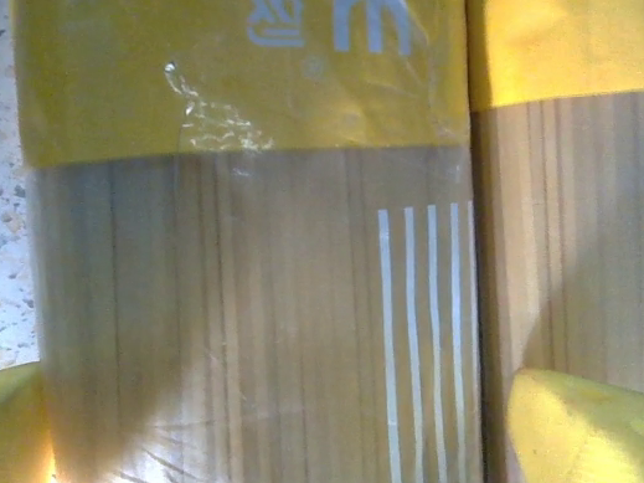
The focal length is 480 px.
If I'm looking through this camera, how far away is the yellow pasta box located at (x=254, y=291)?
7.6 cm

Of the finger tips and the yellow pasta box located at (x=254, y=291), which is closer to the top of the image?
the yellow pasta box located at (x=254, y=291)

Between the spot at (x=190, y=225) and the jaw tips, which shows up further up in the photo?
the spot at (x=190, y=225)

